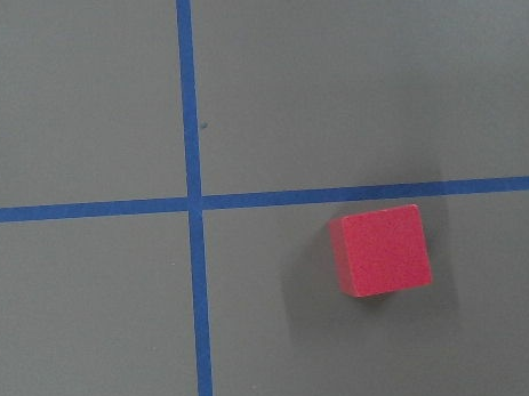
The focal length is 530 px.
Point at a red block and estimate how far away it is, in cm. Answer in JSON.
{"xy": [379, 247], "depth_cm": 32.9}
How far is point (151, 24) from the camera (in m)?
0.387
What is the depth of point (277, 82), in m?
0.385
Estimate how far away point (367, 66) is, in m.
0.387
